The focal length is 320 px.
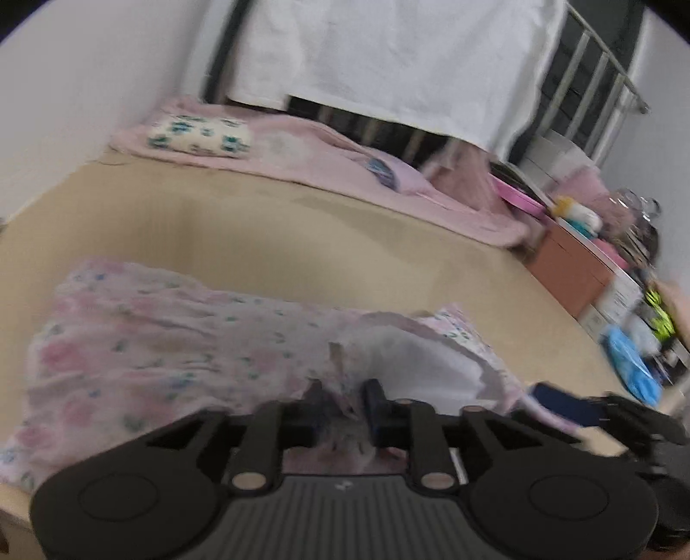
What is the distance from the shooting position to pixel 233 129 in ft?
1.366

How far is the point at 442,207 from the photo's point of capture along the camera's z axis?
2.410ft

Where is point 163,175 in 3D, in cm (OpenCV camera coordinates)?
(-23.8, -17.8, 34.5)

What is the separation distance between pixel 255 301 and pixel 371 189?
44.4 cm

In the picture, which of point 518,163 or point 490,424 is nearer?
point 490,424

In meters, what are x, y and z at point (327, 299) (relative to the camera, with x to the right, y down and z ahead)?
(-0.015, -0.011, 0.281)

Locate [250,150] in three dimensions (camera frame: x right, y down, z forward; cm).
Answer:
(-15.9, -27.1, 47.5)

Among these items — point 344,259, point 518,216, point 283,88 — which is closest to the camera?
point 344,259

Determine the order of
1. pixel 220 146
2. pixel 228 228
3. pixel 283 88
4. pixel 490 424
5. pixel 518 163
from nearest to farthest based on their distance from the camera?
pixel 490 424 → pixel 228 228 → pixel 220 146 → pixel 283 88 → pixel 518 163

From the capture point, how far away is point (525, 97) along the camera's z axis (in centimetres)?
65.3

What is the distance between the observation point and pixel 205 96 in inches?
25.62

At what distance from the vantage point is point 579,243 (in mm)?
529

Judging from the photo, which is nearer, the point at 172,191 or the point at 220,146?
the point at 172,191

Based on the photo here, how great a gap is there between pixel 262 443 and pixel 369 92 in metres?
0.793

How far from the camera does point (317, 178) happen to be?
511 millimetres

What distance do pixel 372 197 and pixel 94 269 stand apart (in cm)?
47.3

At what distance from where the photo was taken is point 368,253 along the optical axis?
38.7cm

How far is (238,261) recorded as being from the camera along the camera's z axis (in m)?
0.271

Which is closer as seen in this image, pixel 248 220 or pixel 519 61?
pixel 248 220

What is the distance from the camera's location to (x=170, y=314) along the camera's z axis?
0.191m

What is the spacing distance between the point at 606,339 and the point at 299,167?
2.233 ft

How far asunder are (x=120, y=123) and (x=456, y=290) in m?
0.614

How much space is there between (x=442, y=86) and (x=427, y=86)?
40mm
